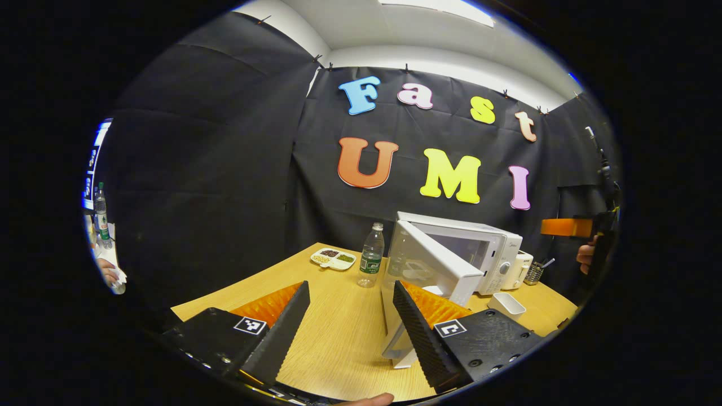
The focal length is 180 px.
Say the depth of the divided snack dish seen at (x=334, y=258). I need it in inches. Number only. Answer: 24.4
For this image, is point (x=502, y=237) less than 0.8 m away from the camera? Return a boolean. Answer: True
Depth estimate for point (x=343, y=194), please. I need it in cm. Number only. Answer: 87.2
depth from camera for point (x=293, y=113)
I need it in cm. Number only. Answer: 77.7
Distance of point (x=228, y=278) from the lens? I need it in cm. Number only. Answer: 60.3
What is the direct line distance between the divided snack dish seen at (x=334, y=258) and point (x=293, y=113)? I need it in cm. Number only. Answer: 82.0
